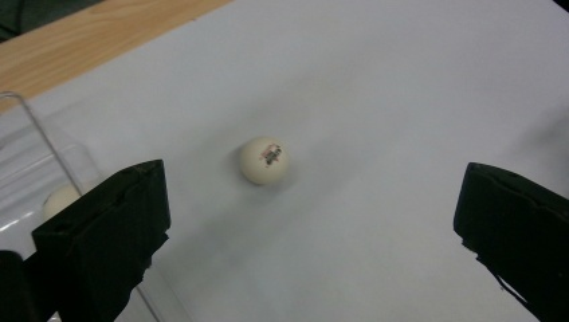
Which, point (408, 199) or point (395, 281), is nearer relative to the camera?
point (395, 281)

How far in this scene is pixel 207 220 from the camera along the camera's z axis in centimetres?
24.0

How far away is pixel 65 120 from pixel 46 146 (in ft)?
0.09

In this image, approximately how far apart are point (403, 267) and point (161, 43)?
12.22 inches

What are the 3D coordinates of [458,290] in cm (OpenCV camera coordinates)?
(14.6, 10.9, 24.3)

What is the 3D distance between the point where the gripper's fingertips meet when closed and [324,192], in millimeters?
150

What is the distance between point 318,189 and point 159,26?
23.9 centimetres

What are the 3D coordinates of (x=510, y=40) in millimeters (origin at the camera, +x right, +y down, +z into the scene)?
(272, -145, 348)

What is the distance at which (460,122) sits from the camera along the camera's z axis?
0.30 meters

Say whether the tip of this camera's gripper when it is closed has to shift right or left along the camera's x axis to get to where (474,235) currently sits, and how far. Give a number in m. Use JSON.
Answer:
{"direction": "right", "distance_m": 0.043}

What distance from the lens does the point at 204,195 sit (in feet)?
0.81

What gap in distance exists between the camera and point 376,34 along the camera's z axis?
33.0 centimetres

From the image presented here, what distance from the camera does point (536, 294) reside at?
6.6 centimetres

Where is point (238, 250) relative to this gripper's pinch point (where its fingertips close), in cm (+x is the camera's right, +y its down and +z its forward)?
(-4.7, 6.4, 12.1)

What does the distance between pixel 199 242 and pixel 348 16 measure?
28.9 cm

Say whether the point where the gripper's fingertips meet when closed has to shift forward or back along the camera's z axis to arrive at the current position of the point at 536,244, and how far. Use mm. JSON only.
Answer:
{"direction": "back", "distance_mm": 49}

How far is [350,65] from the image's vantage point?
311 millimetres

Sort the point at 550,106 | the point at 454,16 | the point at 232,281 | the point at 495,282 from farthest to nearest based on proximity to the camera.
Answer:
the point at 454,16 > the point at 550,106 > the point at 495,282 > the point at 232,281

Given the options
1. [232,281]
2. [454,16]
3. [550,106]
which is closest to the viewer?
[232,281]

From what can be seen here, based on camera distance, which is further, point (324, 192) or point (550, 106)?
point (550, 106)

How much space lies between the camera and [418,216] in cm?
26.1

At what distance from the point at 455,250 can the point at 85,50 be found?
16.06 inches

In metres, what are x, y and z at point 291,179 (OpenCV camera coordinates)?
(0.006, 0.016, 0.260)

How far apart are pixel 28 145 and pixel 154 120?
103 mm

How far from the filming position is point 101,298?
0.199 feet

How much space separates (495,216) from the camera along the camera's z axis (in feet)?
0.24
